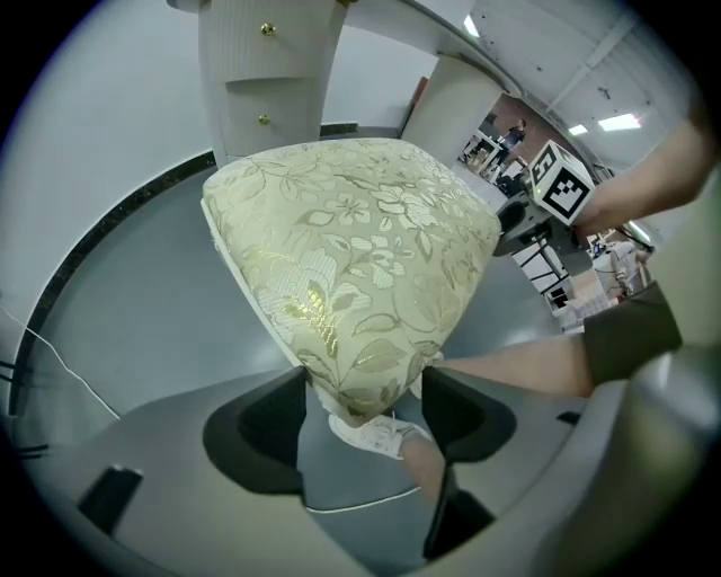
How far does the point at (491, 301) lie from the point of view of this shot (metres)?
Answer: Looks like 0.723 m.
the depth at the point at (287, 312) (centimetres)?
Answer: Its depth is about 8.4 cm.
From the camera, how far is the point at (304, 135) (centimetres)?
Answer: 39.5 cm, roughly.
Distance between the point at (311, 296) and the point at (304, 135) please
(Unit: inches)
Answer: approx 22.6 in
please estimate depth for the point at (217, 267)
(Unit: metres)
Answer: Somewhere near 0.460 m.
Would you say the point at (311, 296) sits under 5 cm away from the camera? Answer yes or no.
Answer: No
